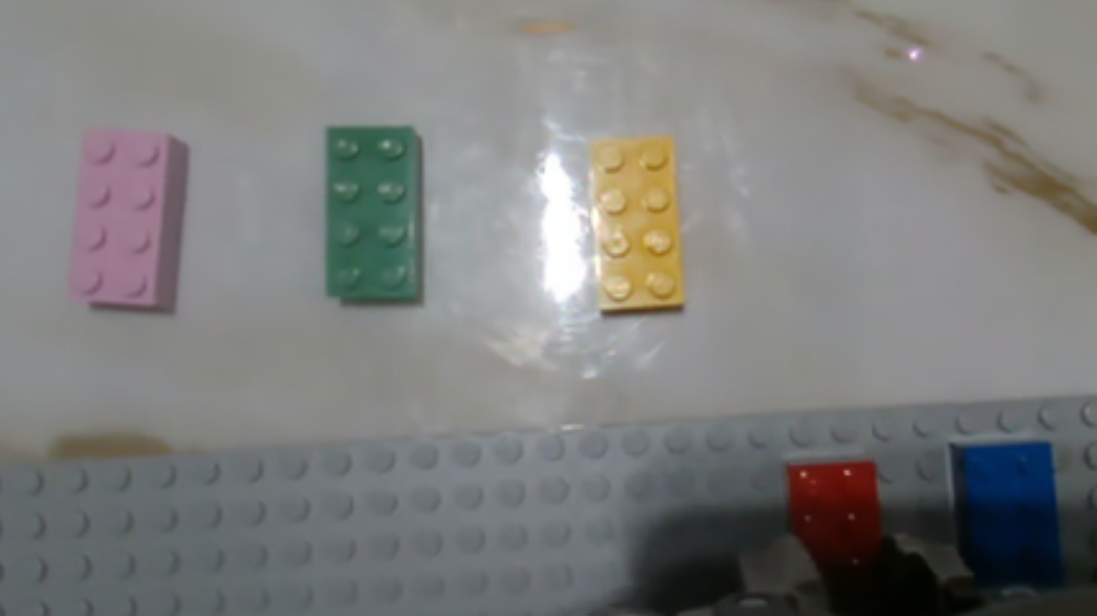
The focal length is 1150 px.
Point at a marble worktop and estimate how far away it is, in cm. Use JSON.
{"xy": [883, 1], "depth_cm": 22.8}
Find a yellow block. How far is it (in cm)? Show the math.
Position in the image: (637, 223)
Edge pixels: (632, 139), (642, 310)
Span in the image = sqrt((642 - 632)^2 + (310 - 139)^2) = 171 px
Actual span ≈ 3.2 cm
Depth = focal length * actual span / span in the image = 1150 * 3.2 / 171 = 21.5 cm
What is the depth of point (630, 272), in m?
0.216
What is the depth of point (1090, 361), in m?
0.225
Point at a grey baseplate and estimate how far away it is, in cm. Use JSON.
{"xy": [193, 589], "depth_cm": 21.3}
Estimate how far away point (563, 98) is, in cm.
22.5
